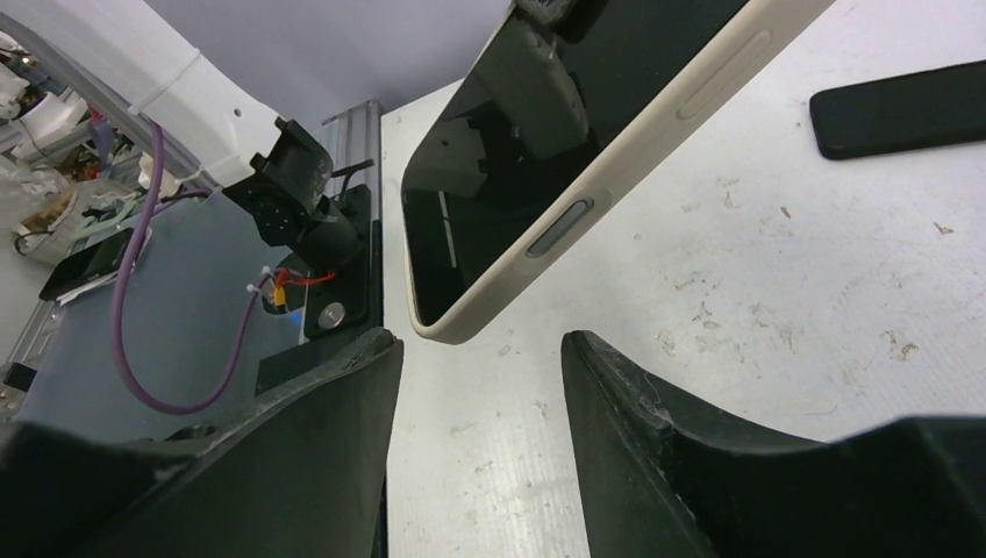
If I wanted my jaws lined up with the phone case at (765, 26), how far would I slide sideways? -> 4.5 cm to the right.
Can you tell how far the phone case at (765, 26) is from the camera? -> 7.6 cm.
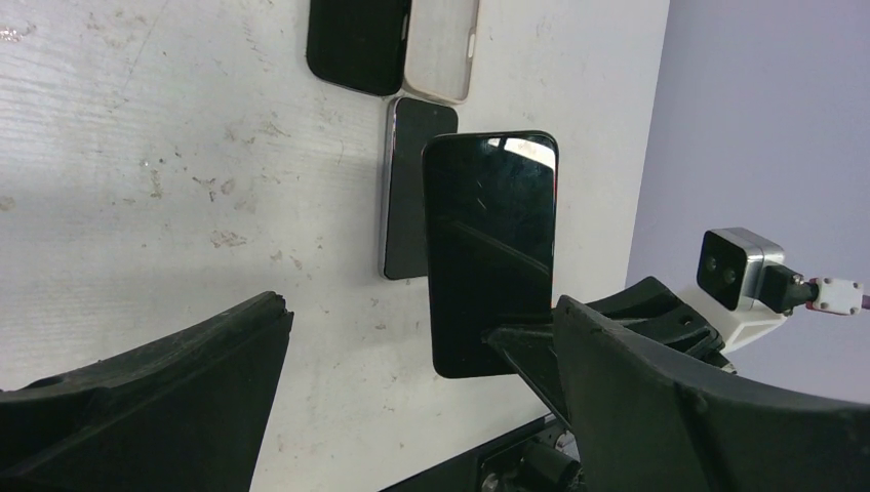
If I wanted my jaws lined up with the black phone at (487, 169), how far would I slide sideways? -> 3.2 cm to the right.
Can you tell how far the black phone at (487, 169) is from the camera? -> 22.8 cm.
